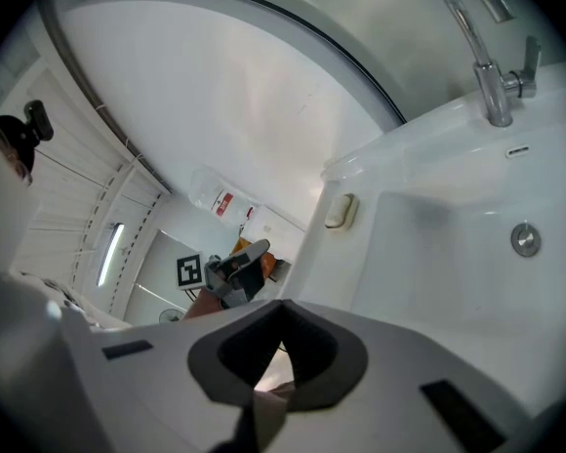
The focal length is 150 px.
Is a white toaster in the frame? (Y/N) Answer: N.
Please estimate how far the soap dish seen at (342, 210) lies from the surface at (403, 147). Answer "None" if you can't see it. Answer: 0.217 meters.
